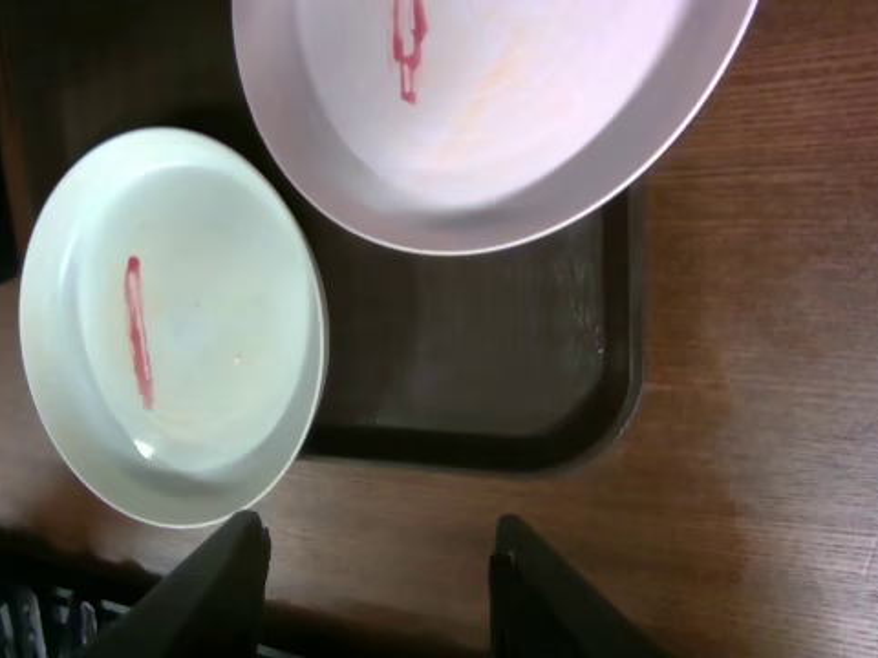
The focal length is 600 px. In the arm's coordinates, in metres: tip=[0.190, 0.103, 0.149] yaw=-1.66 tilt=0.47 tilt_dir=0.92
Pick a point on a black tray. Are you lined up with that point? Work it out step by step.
Black tray: at (485, 381)
Where the gripper would land: (533, 348)
Error right in the image ≈ -0.020 m
Error up in the image ≈ -0.016 m
Image right, in the arm's axes = (cos(yaw), sin(yaw)) = (cos(-1.66), sin(-1.66)) = (-0.089, -0.996)
Image up, in the arm's axes = (-sin(yaw), cos(yaw)) = (0.996, -0.089)
Move = error right * image right + error up * image up = -0.020 * (-0.089, -0.996) + (-0.016) * (0.996, -0.089) = (-0.014, 0.021) m
Target = tip + move = (0.190, 0.103) + (-0.014, 0.021) = (0.176, 0.124) m
Length of the move = sqrt((-0.014)^2 + 0.021^2) = 0.025 m
Lined up (within 0.02 m)? 0.025 >= 0.02, so no
